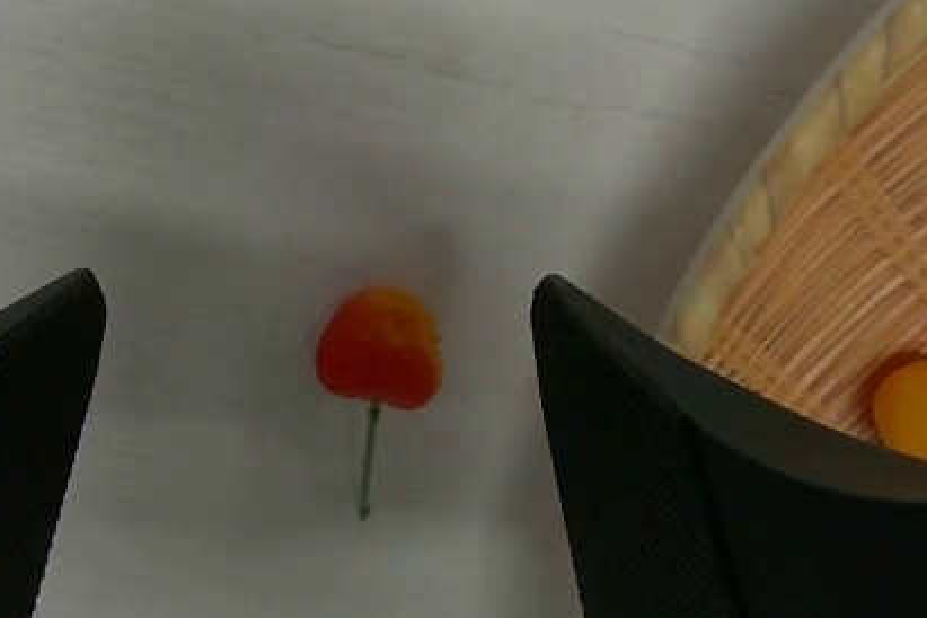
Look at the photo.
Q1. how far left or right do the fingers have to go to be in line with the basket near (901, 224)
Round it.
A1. Best guess: 11 cm to the right.

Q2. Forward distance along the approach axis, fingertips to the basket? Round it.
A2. 2 cm forward.

